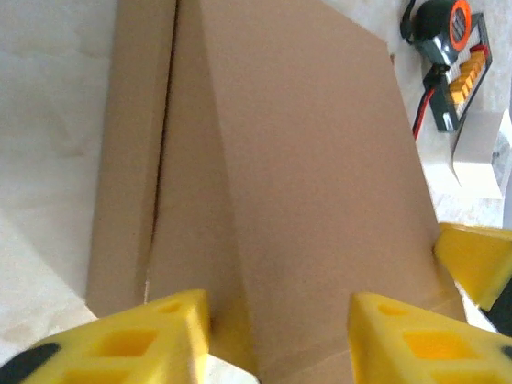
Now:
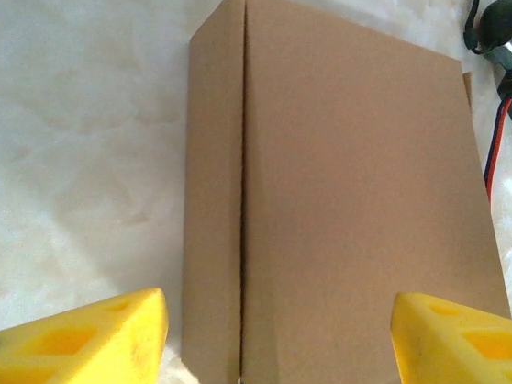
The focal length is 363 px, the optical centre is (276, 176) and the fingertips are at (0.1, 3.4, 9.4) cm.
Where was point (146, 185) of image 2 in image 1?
[84, 119]
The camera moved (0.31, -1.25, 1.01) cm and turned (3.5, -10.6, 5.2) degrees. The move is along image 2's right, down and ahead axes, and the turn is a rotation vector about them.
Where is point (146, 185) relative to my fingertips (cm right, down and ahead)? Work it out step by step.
In image 1: (84, 119)
Lens distortion: small
Corrected for the turn = (84, 119) rotated by (-3.5, 10.6, -5.2) degrees = (161, 158)
Shift in y = 158 - 185 = -27 px
Pixels from centre = 158 - 176 = -18 px
Depth = (focal length × move down - pixels from centre × move ahead) / shift = (363 × (-1.25) - (-18) × 1.01) / (-27) = (-453.75 - (-18.18)) / (-27) = -435.57 / (-27) = 16.1 cm
Right of the camera = (x - centre x) × depth / focal length = (146 - 276) × 16.1 / 363 = -5.8 cm
Down from the camera = (y - centre y) × depth / focal length = (185 - 176) × 16.1 / 363 = 0.4 cm
From the fingertips = (right, down, depth) - fingertips = (-5.8, 0.4, 16.1) - (0.1, 3.4, 9.4) = (-5.9, -3.0, 6.7) cm
Is that point where the fingertips would close? no
